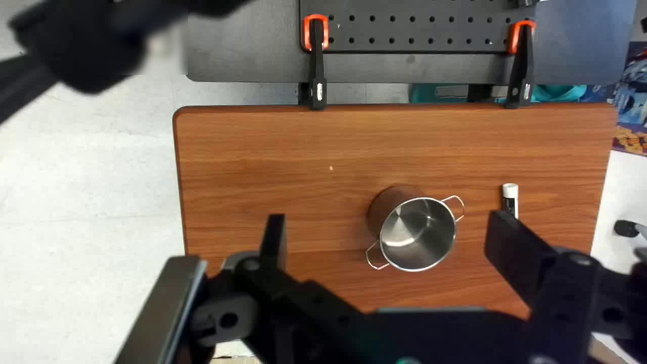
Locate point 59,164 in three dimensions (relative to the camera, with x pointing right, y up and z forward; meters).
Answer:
(-0.826, 0.059, 1.160)

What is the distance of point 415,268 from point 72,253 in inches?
48.25

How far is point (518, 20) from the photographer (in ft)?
1.557

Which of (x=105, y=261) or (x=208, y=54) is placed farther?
(x=105, y=261)

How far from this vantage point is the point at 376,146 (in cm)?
48.4

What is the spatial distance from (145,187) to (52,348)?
0.684m

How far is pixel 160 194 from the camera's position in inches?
48.44

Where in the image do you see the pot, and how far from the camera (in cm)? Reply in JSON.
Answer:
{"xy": [382, 208], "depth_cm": 46.8}

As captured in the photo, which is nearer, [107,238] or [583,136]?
[583,136]

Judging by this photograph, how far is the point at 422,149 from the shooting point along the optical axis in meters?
0.494

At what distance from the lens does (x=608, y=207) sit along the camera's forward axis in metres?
1.597

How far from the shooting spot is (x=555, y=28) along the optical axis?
1.614 ft

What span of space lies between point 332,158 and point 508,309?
1.207ft

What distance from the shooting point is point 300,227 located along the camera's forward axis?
493 millimetres

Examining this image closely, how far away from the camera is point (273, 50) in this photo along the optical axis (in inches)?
17.66

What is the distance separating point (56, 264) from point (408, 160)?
1.279 metres

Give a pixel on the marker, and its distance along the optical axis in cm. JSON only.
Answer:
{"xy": [510, 198], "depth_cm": 51.5}

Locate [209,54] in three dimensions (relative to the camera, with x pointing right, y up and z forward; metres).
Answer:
(-0.136, 0.152, 0.439)

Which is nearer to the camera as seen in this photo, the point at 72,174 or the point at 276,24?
the point at 276,24
